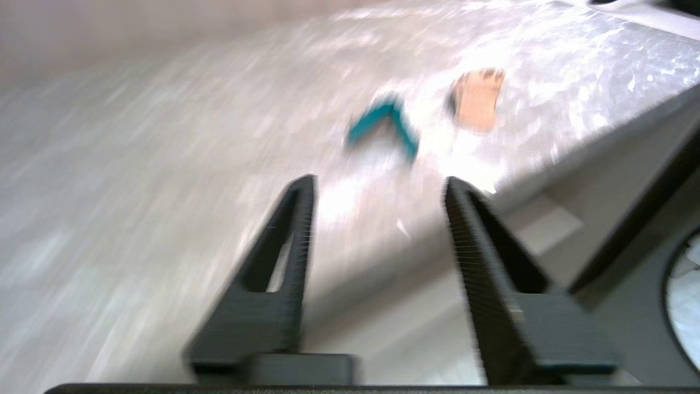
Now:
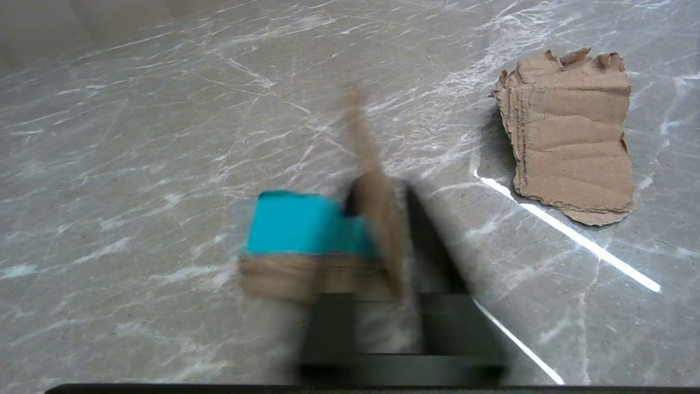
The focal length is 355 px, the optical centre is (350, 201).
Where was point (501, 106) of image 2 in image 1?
[454, 91]
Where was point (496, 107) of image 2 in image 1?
[453, 91]
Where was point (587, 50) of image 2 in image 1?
[494, 72]
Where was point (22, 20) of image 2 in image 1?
[202, 22]
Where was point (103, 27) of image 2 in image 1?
[239, 28]
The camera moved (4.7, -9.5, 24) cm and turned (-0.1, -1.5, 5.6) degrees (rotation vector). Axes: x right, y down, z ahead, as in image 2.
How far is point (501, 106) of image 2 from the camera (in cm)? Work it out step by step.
Match in image 1: (454, 91)
Lens distortion: small
With the camera's turn undone = (454, 91) rotated by (0.1, 1.5, -5.6) degrees = (453, 79)
Disparity in x = 453 - 501 = -48 px
Pixels from centre = 453 - 350 = 103 px
Depth = (focal length · move right - pixels from centre · move ahead) / disparity = (355 · 4.7 - 103 · 24) / (-48) = (1668.5 - 2472) / (-48) = -803.5 / (-48) = 16.7 cm
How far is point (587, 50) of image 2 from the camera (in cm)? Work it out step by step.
Match in image 1: (494, 72)
Lens distortion: small
With the camera's turn undone = (494, 72) rotated by (0.1, 1.5, -5.6) degrees = (491, 56)
Disparity in x = 491 - 587 = -96 px
Pixels from centre = 491 - 350 = 141 px
Depth = (focal length · move right - pixels from centre · move ahead) / disparity = (355 · 4.7 - 141 · 24) / (-96) = (1668.5 - 3384) / (-96) = -1715.5 / (-96) = 17.9 cm
